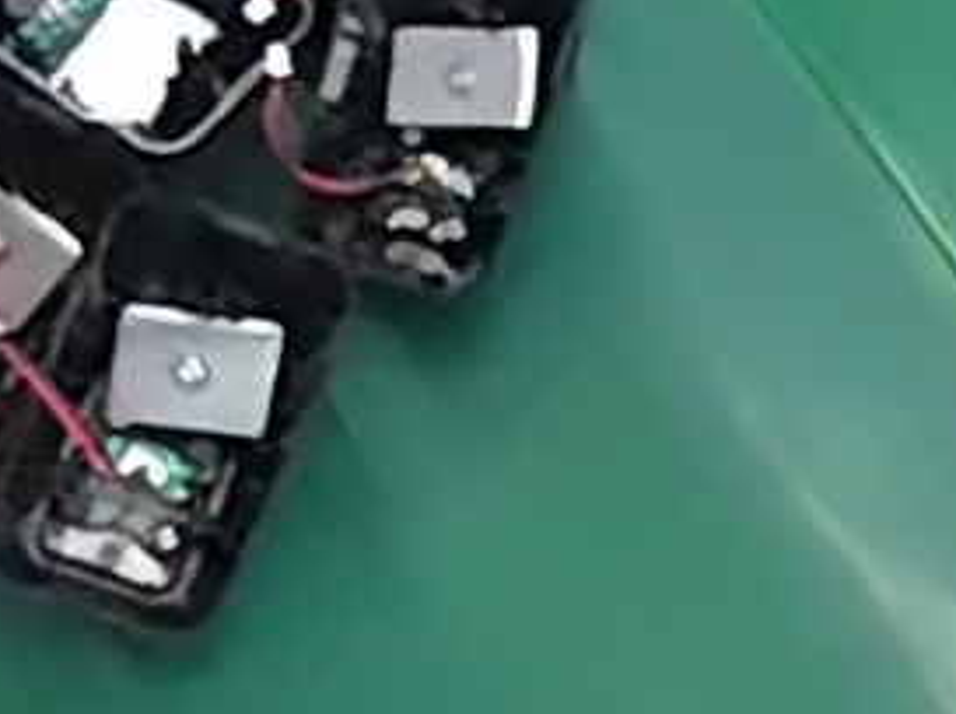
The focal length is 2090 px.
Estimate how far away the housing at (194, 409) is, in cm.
36.1
